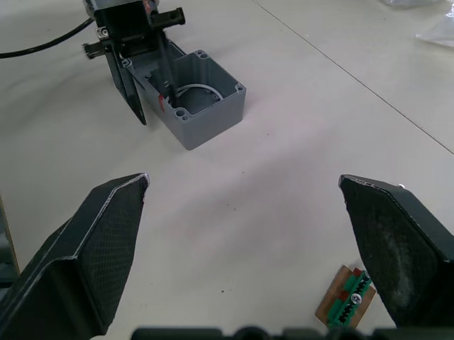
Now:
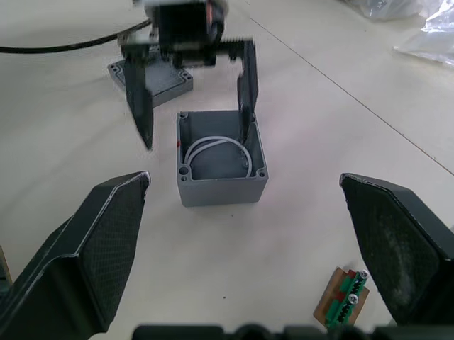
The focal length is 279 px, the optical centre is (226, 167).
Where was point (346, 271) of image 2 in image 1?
[352, 270]
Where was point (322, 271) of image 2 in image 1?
[326, 269]
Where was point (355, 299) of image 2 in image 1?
[359, 299]
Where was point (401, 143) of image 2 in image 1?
[418, 137]
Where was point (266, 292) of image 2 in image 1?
[266, 289]
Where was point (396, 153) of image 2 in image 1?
[412, 147]
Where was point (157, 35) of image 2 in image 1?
moved
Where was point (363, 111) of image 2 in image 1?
[378, 103]
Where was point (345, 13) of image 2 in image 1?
[363, 0]
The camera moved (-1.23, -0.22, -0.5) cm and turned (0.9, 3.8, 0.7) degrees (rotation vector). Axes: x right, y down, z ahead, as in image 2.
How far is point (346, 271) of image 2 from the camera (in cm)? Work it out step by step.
Same point in image 1: (352, 270)
Lens distortion: small
Without the rotation = (352, 270) rotated by (-0.9, -3.8, -0.7) degrees = (332, 271)
Parallax in x = 332 - 346 = -14 px
Pixels from centre = 332 - 226 = 106 px
Depth = (focal length × move right - pixels from centre × move ahead) / parallax = (279 × (-1.23) - 106 × (-0.5)) / (-14) = (-343.17 - (-53)) / (-14) = -290.17 / (-14) = 20.7 cm
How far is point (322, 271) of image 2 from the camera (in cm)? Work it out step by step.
Same point in image 1: (326, 269)
Lens distortion: small
Without the rotation = (326, 269) rotated by (-0.9, -3.8, -0.7) degrees = (307, 271)
Parallax in x = 307 - 322 = -15 px
Pixels from centre = 307 - 226 = 81 px
Depth = (focal length × move right - pixels from centre × move ahead) / parallax = (279 × (-1.23) - 81 × (-0.5)) / (-15) = (-343.17 - (-40.5)) / (-15) = -302.67 / (-15) = 20.2 cm
